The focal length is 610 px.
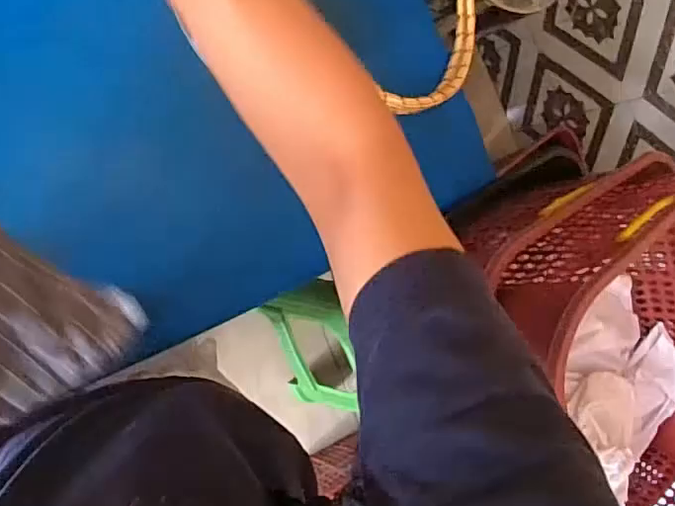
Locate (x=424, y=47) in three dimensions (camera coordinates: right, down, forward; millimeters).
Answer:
(128, -270, 789)

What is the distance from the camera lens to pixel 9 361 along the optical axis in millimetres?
505

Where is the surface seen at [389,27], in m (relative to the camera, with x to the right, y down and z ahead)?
(0.081, -0.292, 0.773)

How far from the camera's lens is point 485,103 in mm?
1765

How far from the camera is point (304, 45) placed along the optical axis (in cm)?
29.6

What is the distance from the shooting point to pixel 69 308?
53.5 cm

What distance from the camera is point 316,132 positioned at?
0.313m

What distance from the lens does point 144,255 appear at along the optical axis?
562 millimetres

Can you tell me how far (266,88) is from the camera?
12.13 inches

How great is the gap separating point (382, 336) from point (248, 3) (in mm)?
170

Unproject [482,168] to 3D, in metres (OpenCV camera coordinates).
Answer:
(0.208, -0.114, 0.839)

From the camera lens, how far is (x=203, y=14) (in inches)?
11.46

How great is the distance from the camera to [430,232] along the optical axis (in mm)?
316
